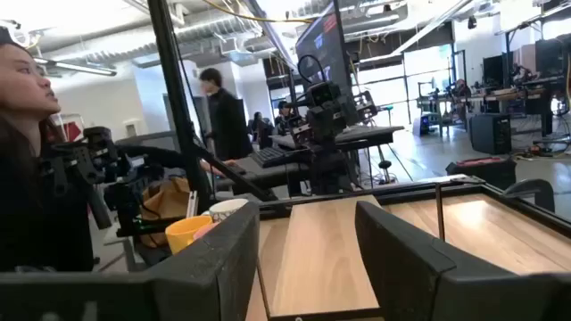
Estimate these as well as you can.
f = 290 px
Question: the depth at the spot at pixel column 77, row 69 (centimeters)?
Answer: 375.0 centimeters

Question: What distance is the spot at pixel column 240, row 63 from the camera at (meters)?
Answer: 4.500 meters

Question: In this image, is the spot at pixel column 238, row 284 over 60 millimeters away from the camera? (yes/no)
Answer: yes

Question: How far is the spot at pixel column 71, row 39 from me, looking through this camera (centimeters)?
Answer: 365.3 centimeters

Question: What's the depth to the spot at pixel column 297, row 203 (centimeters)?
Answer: 77.0 centimeters

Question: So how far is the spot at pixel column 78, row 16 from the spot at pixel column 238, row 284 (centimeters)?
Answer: 444.0 centimeters

